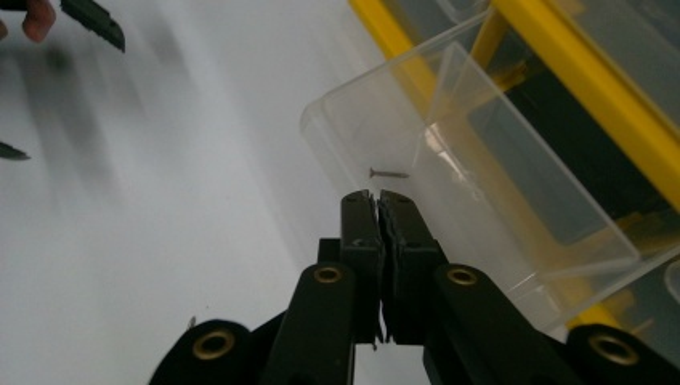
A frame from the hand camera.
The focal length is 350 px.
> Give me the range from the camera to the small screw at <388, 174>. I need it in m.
0.242 m
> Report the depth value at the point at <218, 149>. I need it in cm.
25.5 cm
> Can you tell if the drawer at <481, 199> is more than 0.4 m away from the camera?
no
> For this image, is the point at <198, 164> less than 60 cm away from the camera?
yes
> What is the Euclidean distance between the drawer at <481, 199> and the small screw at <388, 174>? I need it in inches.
2.5 in
